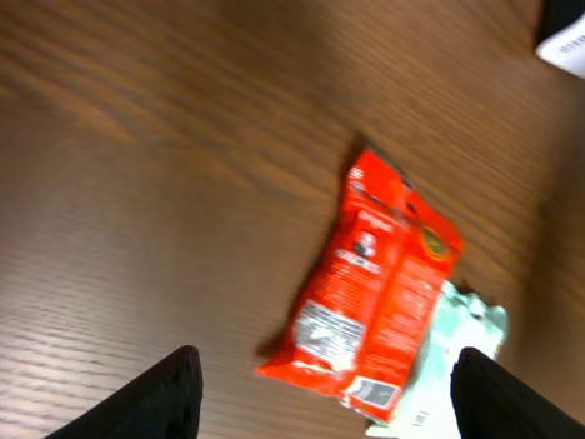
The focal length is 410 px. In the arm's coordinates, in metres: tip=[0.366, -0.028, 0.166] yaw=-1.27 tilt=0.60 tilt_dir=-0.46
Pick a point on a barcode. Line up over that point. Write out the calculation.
Barcode: pixel (373, 392)
Going straight down, the gripper lands at: (202, 269)
Error right in the image ≈ 0.109 m
Error up in the image ≈ -0.086 m
Image right, in the arm's axes = (cos(yaw), sin(yaw)) = (cos(-1.27), sin(-1.27)) = (0.296, -0.955)
Image up, in the arm's axes = (-sin(yaw), cos(yaw)) = (0.955, 0.296)
Move = error right × image right + error up × image up = 0.109 × (0.296, -0.955) + (-0.086) × (0.955, 0.296) = (-0.050, -0.130) m
New position = tip + move = (0.366, -0.028) + (-0.050, -0.130) = (0.316, -0.158) m
Distance to move = √((-0.050)² + (-0.130)²) = 0.139 m
Already lined up (within 0.02 m)? 0.139 ≥ 0.02, so no
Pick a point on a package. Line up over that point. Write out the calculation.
Package: pixel (344, 355)
Going straight down, the gripper lands at: (202, 269)
Error right in the image ≈ 0.083 m
Error up in the image ≈ -0.055 m
Image right, in the arm's axes = (cos(yaw), sin(yaw)) = (cos(-1.27), sin(-1.27)) = (0.296, -0.955)
Image up, in the arm's axes = (-sin(yaw), cos(yaw)) = (0.955, 0.296)
Move = error right × image right + error up × image up = 0.083 × (0.296, -0.955) + (-0.055) × (0.955, 0.296) = (-0.028, -0.096) m
New position = tip + move = (0.366, -0.028) + (-0.028, -0.096) = (0.338, -0.124) m
Distance to move = √((-0.028)² + (-0.096)²) = 0.100 m
Already lined up (within 0.02 m)? 0.100 ≥ 0.02, so no
